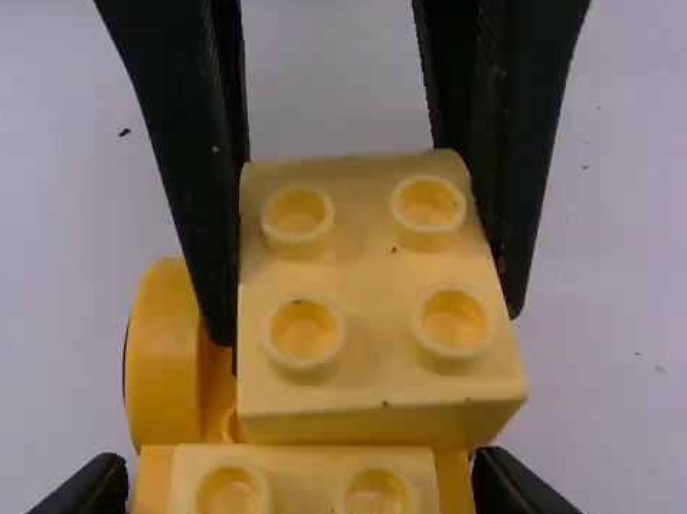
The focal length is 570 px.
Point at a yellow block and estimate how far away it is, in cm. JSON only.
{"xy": [376, 339], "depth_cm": 6.5}
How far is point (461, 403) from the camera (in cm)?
6.1
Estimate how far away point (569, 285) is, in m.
0.130
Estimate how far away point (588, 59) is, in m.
0.182
